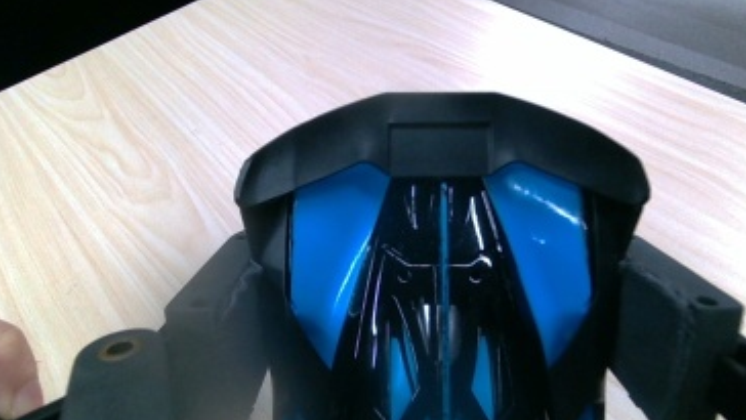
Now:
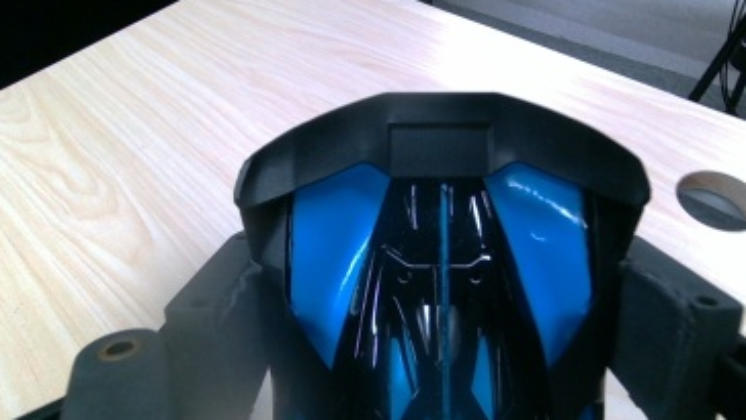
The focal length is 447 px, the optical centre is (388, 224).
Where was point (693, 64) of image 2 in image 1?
[745, 74]
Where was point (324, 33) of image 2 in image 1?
[383, 25]
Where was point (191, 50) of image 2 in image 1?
[246, 34]
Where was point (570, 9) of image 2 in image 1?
[616, 11]
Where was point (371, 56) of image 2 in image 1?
[432, 51]
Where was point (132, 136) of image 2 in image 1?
[185, 120]
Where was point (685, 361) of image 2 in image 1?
on the gripper
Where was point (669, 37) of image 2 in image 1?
[720, 45]
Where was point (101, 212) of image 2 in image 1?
[154, 196]
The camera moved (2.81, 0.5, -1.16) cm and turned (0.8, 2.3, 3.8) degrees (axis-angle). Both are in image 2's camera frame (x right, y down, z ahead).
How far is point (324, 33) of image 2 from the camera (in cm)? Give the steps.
In image 1: (383, 25)
Lens distortion: small
With the camera's turn undone = (383, 25) rotated by (-0.8, -2.3, -3.8) degrees = (352, 33)
Shift in x = 352 - 324 = 28 px
Pixels from centre = 352 - 388 = -36 px
Depth = (focal length * move right - pixels from centre * move ahead) / shift = (447 * 2.81 - (-36) * (-1.16)) / 28 = (1256.07 - 41.76) / 28 = 1214.31 / 28 = 43.4 cm
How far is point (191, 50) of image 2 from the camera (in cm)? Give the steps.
In image 1: (246, 34)
Lens distortion: small
With the camera's turn undone = (246, 34) rotated by (-0.8, -2.3, -3.8) degrees = (215, 49)
Shift in x = 215 - 191 = 24 px
Pixels from centre = 215 - 388 = -173 px
Depth = (focal length * move right - pixels from centre * move ahead) / shift = (447 * 2.81 - (-173) * (-1.16)) / 24 = (1256.07 - 200.68) / 24 = 1055.39 / 24 = 44.0 cm
